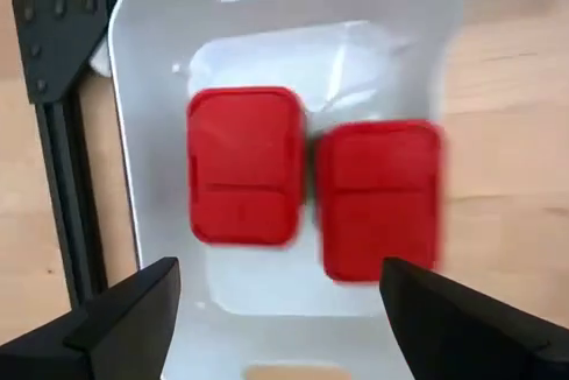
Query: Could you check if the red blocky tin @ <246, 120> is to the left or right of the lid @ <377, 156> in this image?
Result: left
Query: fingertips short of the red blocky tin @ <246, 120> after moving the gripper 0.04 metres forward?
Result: yep
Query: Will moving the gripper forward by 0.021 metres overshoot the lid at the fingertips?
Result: nope
